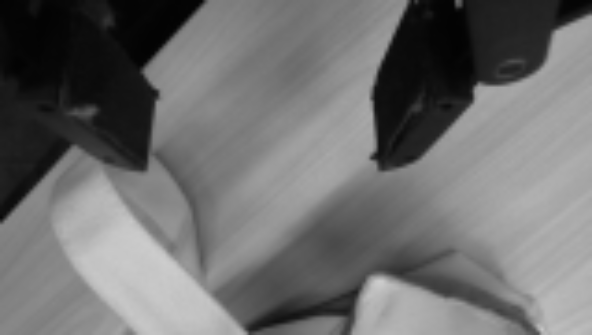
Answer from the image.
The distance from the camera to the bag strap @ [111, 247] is 10.1 centimeters.
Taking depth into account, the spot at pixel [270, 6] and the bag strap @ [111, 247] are 10.9 centimeters apart.
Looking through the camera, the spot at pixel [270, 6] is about 14.6 centimeters away.
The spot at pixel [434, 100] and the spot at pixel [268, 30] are 10.0 centimeters apart.
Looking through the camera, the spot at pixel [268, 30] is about 14.9 centimeters away.
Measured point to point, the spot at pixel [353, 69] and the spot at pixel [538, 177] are 10.9 centimeters apart.
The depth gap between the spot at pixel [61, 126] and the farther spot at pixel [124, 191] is 8.5 centimeters.
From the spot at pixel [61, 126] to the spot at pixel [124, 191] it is 9.2 centimeters.
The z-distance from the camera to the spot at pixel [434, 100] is 6.8 centimeters.
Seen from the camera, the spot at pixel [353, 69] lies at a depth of 15.6 centimeters.
